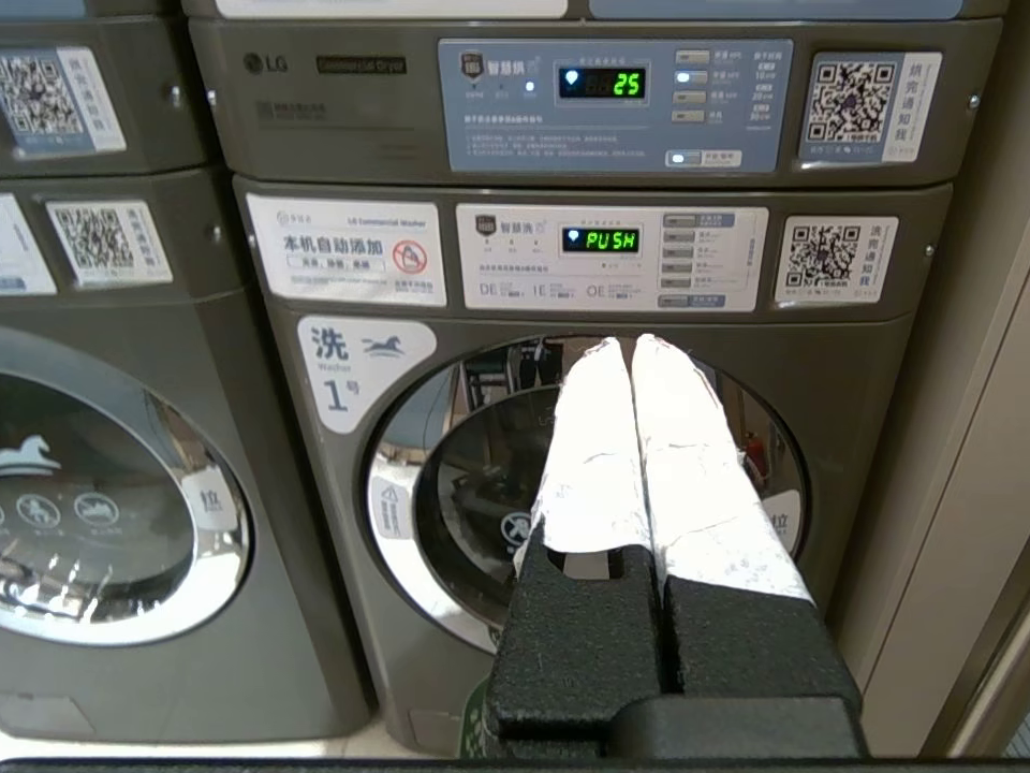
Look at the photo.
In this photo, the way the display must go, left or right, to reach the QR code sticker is right.
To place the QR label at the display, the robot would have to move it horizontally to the right in the image.
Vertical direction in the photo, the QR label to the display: up.
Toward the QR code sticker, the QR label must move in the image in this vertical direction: up.
